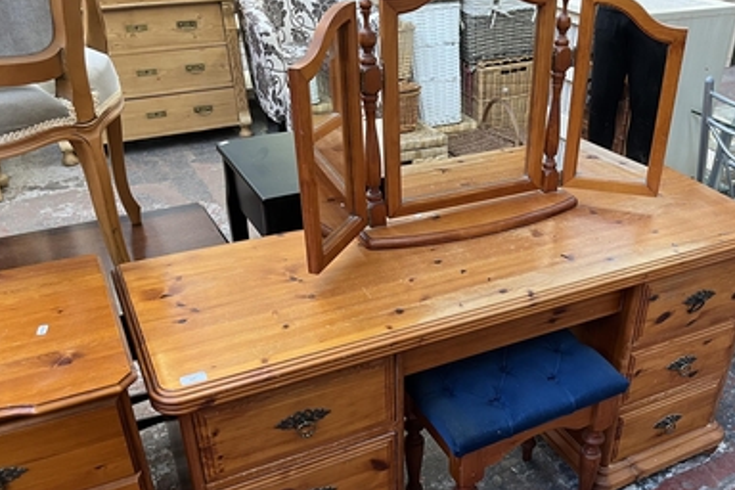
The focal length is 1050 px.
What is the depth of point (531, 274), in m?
2.13
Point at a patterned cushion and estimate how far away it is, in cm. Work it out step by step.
Position in the image: (512, 389)
Edges: (420, 410), (617, 370)
Span in the image = √((617 - 420)² + (410 - 370)²) = 201 px
Actual span ≈ 41.9 cm
Distance from the camera = focal length × actual span / span in the image = 1050 × 41.9 / 201 = 218.9 cm
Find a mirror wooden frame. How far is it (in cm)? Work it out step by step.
Position in the image: (330, 138)
Edges: (318, 272), (334, 6)
Span in the image = √((334 - 318)² + (272 - 6)²) = 266 px
Actual span ≈ 51.1 cm
Distance from the camera = focal length × actual span / span in the image = 1050 × 51.1 / 266 = 201.7 cm
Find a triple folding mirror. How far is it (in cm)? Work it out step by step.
Position in the image: (473, 110)
Edges: (297, 152), (680, 60)
Span in the image = √((680 - 297)² + (152 - 60)²) = 394 px
Actual span ≈ 85.2 cm
Distance from the camera = focal length × actual span / span in the image = 1050 × 85.2 / 394 = 227.1 cm
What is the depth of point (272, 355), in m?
1.85
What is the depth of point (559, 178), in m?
2.43
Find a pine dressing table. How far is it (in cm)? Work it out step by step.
Position in the image: (414, 307)
Edges: (190, 479), (667, 140)
Span in the image = √((667 - 190)² + (479 - 140)²) = 585 px
Actual span ≈ 116.8 cm
Distance from the camera = focal length × actual span / span in the image = 1050 × 116.8 / 585 = 209.6 cm
